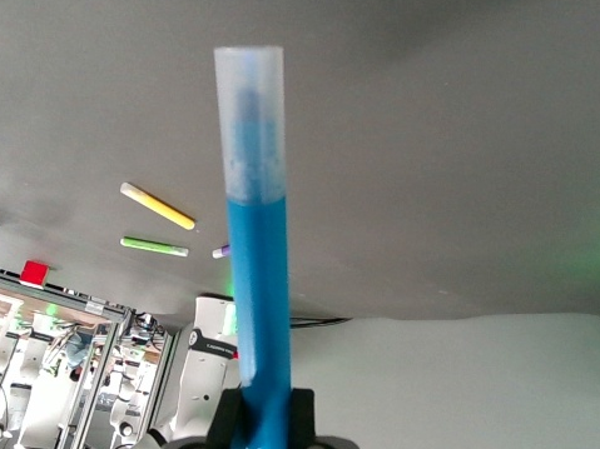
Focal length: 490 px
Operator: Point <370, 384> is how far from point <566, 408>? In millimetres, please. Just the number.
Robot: 434
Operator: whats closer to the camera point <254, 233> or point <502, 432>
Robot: point <254, 233>
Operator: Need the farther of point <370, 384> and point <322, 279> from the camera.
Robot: point <370, 384>
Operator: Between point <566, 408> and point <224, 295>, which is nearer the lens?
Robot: point <566, 408>
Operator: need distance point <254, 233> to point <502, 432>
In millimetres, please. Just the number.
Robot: 892
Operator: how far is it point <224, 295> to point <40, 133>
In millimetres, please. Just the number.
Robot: 769
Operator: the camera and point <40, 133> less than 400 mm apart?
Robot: no
